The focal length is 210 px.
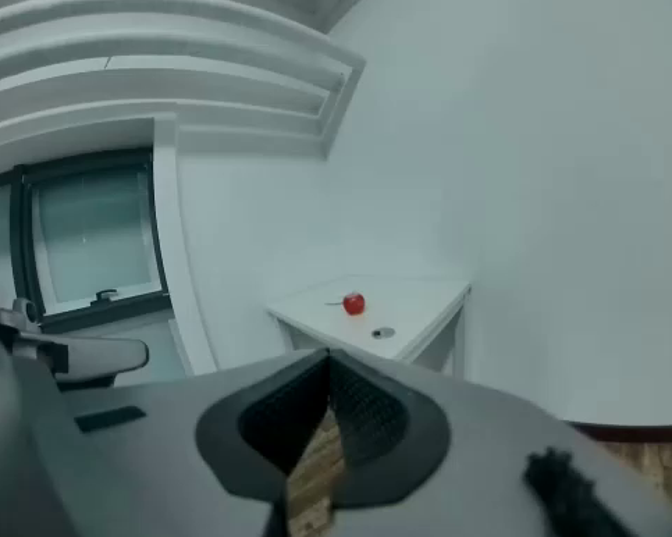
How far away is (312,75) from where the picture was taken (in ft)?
3.05

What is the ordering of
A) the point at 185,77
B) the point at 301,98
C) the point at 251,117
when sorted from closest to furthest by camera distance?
the point at 185,77
the point at 251,117
the point at 301,98

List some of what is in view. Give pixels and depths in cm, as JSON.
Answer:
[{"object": "apple", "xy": [354, 303], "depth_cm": 74.8}]

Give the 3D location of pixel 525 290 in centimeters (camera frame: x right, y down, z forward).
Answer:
(73.8, 10.4, 66.9)

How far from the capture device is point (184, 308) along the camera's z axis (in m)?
0.83

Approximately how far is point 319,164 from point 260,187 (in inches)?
18.29

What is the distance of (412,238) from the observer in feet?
3.31

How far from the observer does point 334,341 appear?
0.63 meters

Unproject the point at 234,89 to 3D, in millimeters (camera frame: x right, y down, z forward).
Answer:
(-581, -1002, 867)

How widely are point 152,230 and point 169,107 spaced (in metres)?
0.64

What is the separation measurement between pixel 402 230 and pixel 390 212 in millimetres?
120

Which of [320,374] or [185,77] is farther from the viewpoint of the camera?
[185,77]

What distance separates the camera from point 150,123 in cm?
66.2

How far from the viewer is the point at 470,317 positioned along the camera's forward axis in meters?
0.87

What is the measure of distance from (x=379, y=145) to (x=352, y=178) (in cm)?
26.5

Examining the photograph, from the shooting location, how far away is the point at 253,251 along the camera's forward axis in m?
1.05

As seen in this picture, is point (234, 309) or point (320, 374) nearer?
point (320, 374)

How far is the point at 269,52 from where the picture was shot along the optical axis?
736 millimetres
